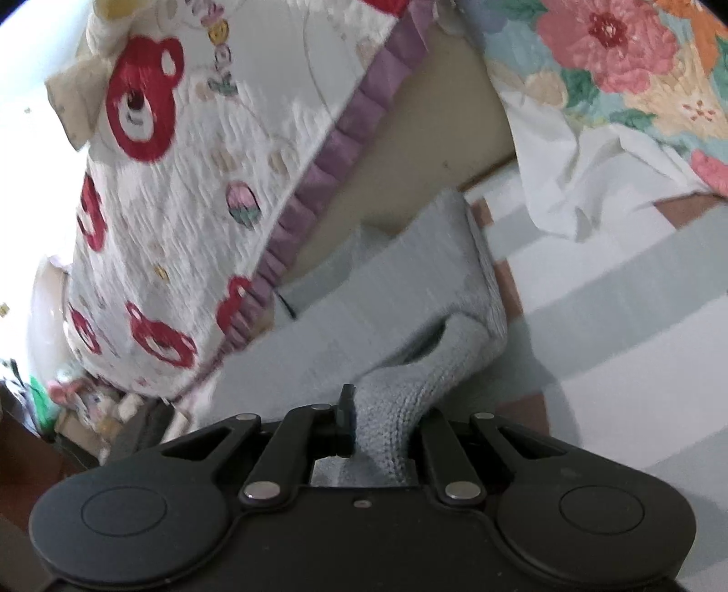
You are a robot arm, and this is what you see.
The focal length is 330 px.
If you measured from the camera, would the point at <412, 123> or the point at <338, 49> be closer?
point at <338, 49>

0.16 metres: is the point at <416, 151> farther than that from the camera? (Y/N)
Y

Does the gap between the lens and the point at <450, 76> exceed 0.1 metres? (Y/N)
Y

